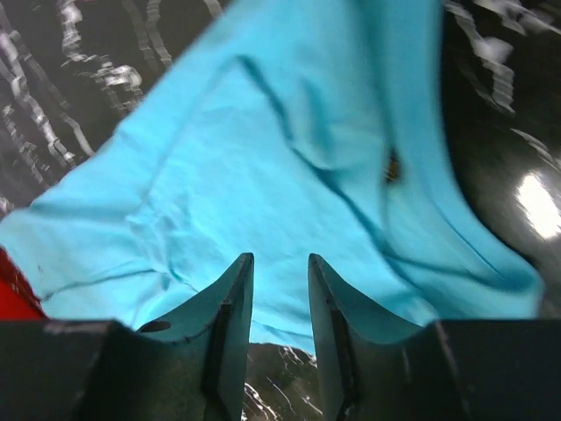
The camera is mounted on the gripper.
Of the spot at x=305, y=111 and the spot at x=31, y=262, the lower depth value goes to the spot at x=305, y=111.
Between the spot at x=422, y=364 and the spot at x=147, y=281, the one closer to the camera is the spot at x=422, y=364.
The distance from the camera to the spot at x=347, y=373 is 6.1 cm.
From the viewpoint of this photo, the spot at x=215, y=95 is 18.7 cm away.
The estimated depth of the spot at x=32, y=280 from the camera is 53.5 cm.
